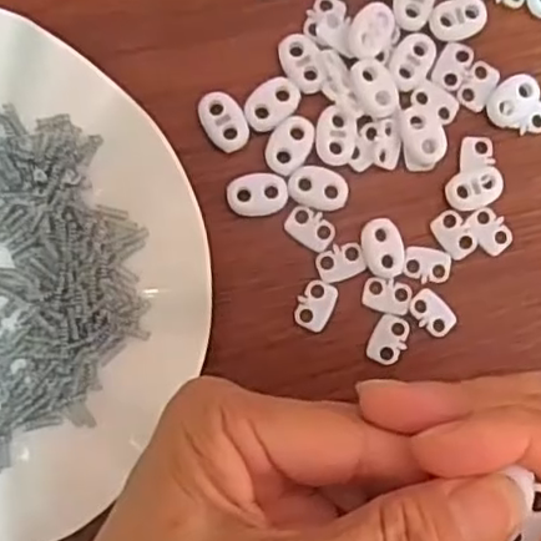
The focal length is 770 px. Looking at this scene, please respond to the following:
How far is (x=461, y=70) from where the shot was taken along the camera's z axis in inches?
11.77

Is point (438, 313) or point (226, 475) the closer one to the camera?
point (226, 475)

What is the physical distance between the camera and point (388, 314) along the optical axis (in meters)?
0.293

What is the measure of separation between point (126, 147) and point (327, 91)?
77 mm

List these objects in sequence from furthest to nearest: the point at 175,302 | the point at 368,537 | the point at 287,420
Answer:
1. the point at 175,302
2. the point at 287,420
3. the point at 368,537

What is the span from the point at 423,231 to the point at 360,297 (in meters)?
0.035

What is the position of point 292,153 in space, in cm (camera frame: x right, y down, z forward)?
(0.9, -4.4, 29.4)

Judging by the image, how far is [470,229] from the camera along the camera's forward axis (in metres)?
0.295

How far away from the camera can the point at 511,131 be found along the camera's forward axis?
0.297m

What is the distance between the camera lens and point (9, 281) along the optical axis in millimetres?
286

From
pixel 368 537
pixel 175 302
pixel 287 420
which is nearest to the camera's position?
pixel 368 537

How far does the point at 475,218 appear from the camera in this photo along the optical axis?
295 mm

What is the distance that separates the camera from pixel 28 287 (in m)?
0.286

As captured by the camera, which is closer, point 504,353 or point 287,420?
point 287,420

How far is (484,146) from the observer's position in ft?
0.974

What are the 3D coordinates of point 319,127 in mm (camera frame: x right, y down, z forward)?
(19, -54, 294)

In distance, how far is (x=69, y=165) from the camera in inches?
11.14

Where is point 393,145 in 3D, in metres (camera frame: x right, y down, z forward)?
(0.047, -0.048, 0.295)

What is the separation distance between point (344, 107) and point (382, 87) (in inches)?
0.64

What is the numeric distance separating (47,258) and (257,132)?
8.9 centimetres

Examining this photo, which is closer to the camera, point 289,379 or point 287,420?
point 287,420

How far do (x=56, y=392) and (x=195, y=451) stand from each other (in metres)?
0.118

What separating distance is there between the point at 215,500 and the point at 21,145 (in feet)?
0.539
